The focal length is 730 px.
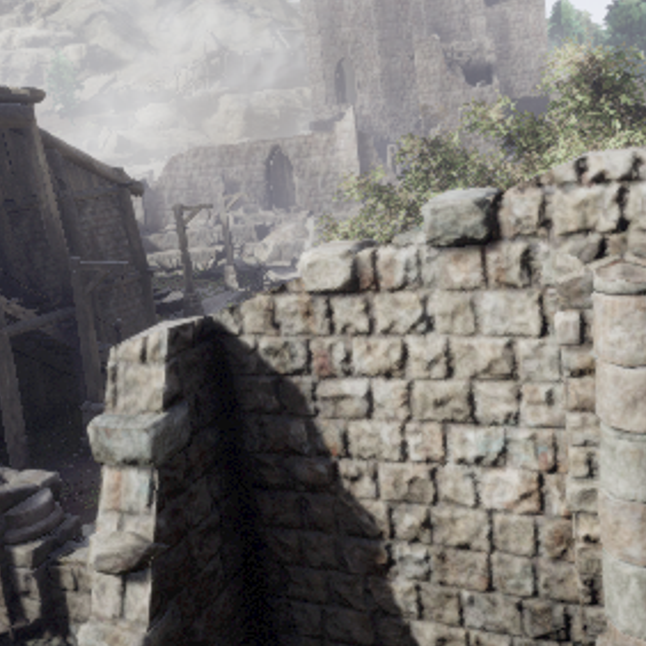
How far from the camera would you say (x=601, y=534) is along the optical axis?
688 centimetres

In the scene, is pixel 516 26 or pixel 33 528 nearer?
pixel 33 528

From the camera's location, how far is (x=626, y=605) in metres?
6.71

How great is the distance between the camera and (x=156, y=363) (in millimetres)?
7942

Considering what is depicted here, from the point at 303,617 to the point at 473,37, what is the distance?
195 ft

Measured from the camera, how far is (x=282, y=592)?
30.4 feet

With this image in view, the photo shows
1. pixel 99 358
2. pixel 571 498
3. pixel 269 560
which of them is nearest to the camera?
pixel 571 498

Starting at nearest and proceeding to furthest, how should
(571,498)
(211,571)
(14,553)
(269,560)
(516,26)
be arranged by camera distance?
(571,498) → (211,571) → (269,560) → (14,553) → (516,26)

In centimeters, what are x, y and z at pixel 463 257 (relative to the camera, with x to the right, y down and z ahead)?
(141, -66, 713)

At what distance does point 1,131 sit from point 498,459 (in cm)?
1772

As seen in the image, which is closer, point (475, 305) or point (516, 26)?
point (475, 305)

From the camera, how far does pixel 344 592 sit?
29.0 ft

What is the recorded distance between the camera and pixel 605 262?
20.6ft

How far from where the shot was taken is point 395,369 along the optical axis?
307 inches

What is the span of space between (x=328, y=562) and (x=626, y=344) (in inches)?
178

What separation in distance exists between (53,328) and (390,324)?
1331 cm

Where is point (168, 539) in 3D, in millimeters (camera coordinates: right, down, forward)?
(-1577, 2218, 7946)

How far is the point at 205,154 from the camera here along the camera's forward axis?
46.4 metres

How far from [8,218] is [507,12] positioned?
2033 inches

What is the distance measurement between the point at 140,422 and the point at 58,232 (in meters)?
12.7

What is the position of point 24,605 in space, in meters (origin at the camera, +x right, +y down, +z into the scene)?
(-4.25, 4.02, 11.21)

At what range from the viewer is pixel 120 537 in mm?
7776

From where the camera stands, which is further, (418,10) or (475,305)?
(418,10)
